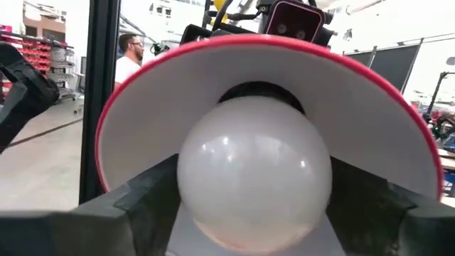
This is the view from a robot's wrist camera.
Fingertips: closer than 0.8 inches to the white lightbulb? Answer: no
